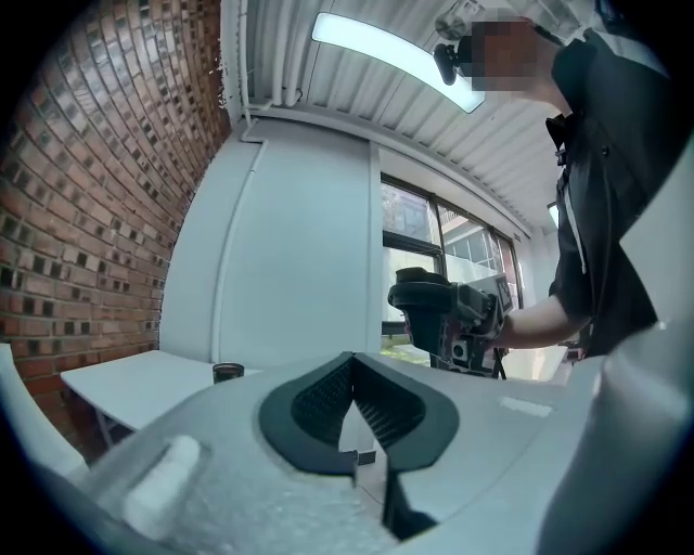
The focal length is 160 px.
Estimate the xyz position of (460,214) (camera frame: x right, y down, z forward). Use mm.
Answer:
(1604, -870, 2026)

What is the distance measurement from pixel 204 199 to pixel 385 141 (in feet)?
5.319

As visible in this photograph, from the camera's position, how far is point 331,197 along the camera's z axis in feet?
3.578

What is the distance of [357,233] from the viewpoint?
109.3 cm

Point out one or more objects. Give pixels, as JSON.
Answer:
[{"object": "table", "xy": [125, 389]}]

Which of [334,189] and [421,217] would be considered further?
[421,217]

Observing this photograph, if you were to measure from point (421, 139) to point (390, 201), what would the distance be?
2.650ft

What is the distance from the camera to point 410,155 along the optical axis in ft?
4.753

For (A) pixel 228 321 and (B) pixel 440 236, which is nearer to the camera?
(A) pixel 228 321

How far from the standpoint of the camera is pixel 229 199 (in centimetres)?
87.1

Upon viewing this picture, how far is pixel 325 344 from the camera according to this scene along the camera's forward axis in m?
0.891

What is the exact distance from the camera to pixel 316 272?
3.141 ft

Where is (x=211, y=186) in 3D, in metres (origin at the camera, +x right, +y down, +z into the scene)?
(-0.929, -0.593, 0.842)

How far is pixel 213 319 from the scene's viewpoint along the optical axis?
0.722 meters

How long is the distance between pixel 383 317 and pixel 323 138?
5.502ft

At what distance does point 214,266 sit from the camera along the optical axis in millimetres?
779

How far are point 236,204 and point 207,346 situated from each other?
0.862m

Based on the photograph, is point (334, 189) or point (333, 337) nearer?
point (333, 337)
